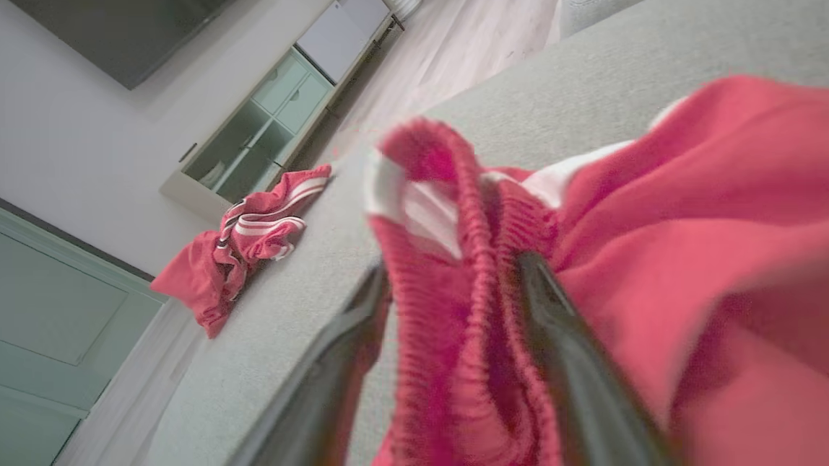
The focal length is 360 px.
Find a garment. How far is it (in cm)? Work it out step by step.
Location: (202, 277)
Endpoints: (186, 306), (306, 171)
Apparent size = sqrt((306 - 186)^2 + (306 - 171)^2) = 181 px
Physical size: about 20.8 cm
Depth = focal length * physical size / apparent size = 360 * 20.8 / 181 = 41.4 cm
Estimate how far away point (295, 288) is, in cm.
32.0
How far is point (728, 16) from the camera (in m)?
0.173
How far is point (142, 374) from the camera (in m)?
1.867
